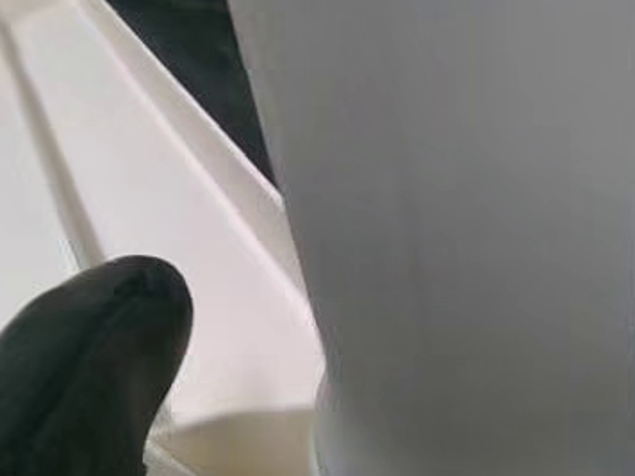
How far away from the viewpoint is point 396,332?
0.210 feet

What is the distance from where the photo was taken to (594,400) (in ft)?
0.215

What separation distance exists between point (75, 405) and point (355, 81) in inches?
1.48

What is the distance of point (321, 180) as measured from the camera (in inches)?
2.42

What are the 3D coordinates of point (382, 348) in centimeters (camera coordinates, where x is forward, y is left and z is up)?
(6.6, -0.6, -1.0)

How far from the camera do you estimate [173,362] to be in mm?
84

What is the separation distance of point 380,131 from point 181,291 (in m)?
0.042

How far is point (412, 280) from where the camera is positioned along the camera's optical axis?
0.061 metres

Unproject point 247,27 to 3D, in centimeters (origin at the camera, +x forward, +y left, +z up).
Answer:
(6.1, 0.6, 1.8)

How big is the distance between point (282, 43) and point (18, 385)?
1.47 inches

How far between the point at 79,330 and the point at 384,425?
1.21 inches

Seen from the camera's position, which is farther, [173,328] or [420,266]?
[173,328]

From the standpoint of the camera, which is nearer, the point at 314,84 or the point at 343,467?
the point at 314,84

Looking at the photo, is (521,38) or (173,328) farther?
(173,328)

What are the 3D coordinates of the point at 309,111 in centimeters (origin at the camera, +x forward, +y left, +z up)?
(5.8, 0.1, 1.0)

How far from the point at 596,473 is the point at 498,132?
3.5 centimetres

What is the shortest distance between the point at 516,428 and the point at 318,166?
2.9 cm

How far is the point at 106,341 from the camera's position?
0.233 ft

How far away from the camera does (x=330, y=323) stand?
0.235ft

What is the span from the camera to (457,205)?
0.057 m

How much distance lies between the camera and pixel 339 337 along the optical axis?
7.1 cm
